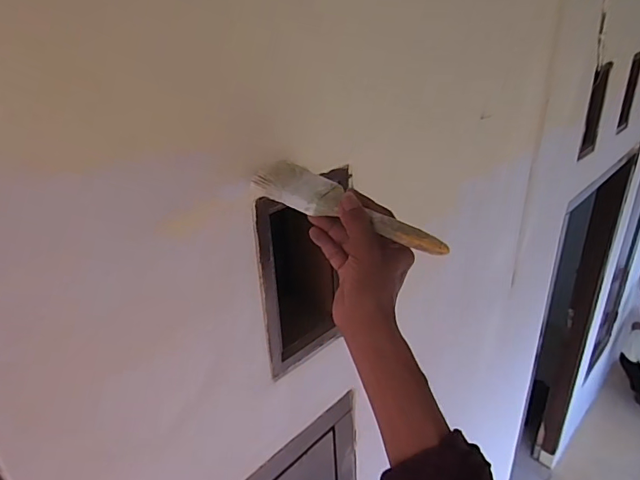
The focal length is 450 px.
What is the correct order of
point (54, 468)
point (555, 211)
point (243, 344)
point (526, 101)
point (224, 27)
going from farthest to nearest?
point (555, 211), point (526, 101), point (224, 27), point (243, 344), point (54, 468)

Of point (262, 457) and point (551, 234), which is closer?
point (262, 457)

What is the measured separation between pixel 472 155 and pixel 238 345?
1.820 ft

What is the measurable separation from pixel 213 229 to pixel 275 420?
0.292 m

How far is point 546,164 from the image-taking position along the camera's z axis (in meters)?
1.242

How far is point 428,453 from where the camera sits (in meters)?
0.353

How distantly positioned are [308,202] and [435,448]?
23.7 centimetres

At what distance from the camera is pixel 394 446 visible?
37.2 cm

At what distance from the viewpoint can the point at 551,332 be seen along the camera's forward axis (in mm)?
2419

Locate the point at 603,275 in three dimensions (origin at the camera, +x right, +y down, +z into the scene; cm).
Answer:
(141.9, 18.0, 227.3)

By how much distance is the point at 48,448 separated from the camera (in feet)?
1.319

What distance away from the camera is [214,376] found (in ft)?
1.707

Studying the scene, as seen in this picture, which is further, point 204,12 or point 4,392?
point 204,12

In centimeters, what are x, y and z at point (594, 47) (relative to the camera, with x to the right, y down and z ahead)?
(68.4, -48.1, 113.2)

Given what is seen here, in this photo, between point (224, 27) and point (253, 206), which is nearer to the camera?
point (253, 206)

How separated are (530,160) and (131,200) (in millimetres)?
874

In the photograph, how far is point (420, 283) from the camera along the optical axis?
1017 mm

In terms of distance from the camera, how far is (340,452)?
0.771m

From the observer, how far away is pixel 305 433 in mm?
678

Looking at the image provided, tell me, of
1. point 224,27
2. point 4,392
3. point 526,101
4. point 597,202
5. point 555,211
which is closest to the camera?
point 4,392

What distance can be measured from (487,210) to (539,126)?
0.237 m

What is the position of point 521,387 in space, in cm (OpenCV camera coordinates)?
(72.1, 52.7, 162.5)

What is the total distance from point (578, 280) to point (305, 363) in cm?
213.4
